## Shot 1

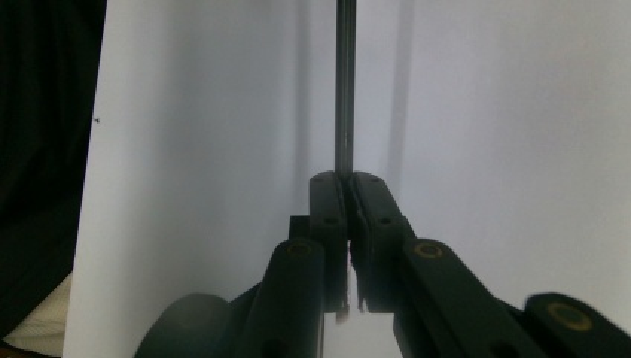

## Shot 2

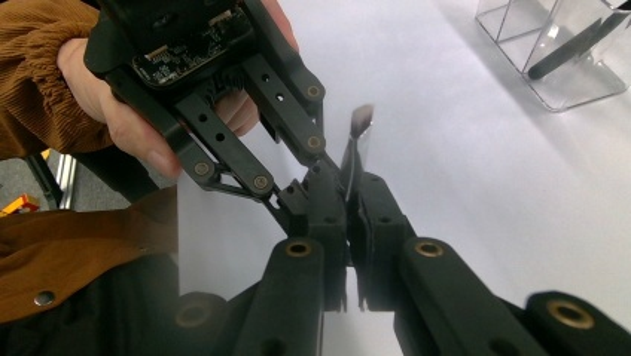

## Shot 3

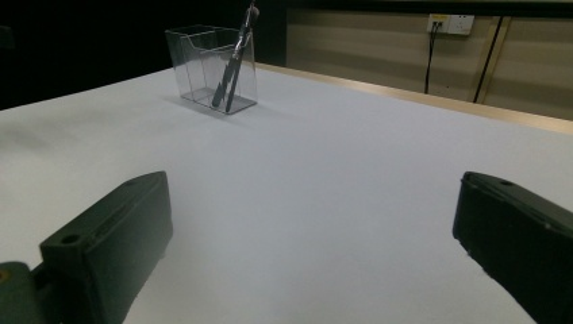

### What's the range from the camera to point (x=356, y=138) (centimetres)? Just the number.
33.9

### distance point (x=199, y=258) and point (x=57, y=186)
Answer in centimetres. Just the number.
18.1

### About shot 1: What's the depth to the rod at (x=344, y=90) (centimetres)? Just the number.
8.7

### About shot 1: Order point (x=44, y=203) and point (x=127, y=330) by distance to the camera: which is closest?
point (x=127, y=330)

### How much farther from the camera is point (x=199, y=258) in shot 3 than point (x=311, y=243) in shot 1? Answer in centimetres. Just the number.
13.1

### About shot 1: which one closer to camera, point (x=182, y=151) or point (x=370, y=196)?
point (x=370, y=196)

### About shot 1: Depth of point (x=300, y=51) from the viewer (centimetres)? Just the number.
14.8

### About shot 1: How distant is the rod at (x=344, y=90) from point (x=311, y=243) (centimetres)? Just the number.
4.2

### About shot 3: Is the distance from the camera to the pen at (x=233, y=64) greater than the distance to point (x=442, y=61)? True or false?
False.

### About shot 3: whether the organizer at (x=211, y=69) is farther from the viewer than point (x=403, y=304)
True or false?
True.

